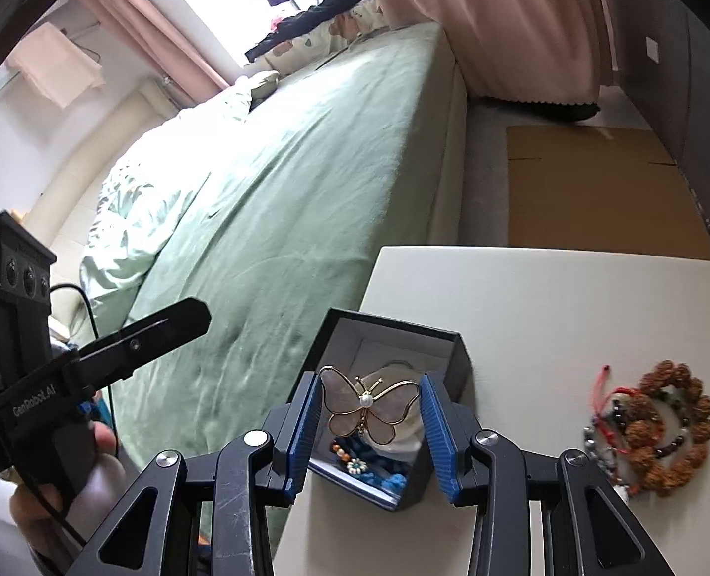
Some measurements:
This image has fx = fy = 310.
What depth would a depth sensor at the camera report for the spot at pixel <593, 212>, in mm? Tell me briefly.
The spot at pixel <593, 212> is at a depth of 646 millimetres.

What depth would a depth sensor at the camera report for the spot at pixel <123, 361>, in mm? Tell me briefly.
The spot at pixel <123, 361> is at a depth of 95 millimetres.

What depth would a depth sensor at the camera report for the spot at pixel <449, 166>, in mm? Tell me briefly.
The spot at pixel <449, 166> is at a depth of 653 millimetres.

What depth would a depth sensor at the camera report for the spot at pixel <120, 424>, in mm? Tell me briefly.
The spot at pixel <120, 424> is at a depth of 422 millimetres.

